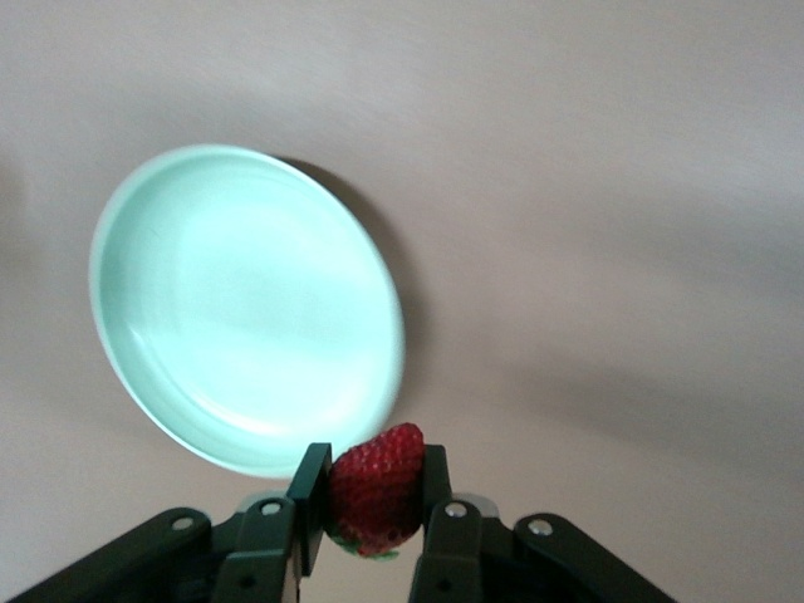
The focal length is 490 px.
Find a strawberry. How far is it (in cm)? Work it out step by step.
Position in the image: (374, 478)
Edge pixels: (372, 555), (377, 436)
Apparent span = √((377 − 372)² + (555 − 436)²) = 119 px
True span ≈ 3.3 cm
Distance from the camera = focal length × true span / apparent span = 490 × 3.3 / 119 = 13.6 cm
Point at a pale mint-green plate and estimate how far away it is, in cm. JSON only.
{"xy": [246, 310], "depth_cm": 30.5}
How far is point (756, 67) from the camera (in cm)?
21.3
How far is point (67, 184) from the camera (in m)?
0.318
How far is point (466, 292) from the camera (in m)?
0.273
